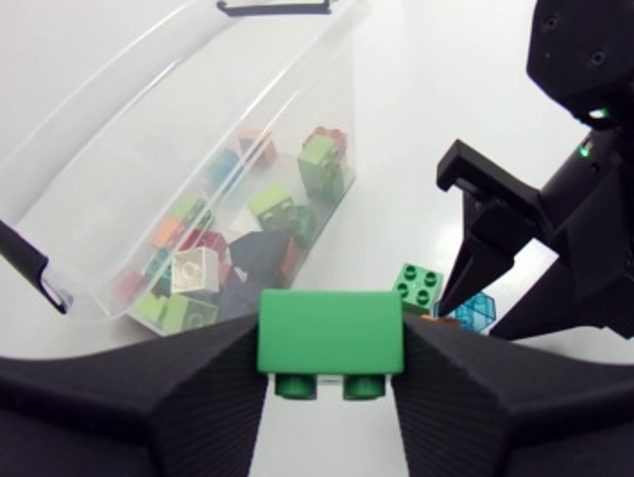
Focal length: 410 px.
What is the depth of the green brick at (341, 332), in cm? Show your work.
Physical size ~ 3.1 cm
Edges: (260, 331), (401, 334)
Apparent size = sqrt((401 - 260)**2 + (334 - 331)**2) = 141 px
Depth = focal length * physical size / apparent size = 410 * 3.1 / 141 = 9.0 cm
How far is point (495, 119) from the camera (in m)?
0.414
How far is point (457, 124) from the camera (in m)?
0.419
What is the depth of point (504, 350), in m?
0.063
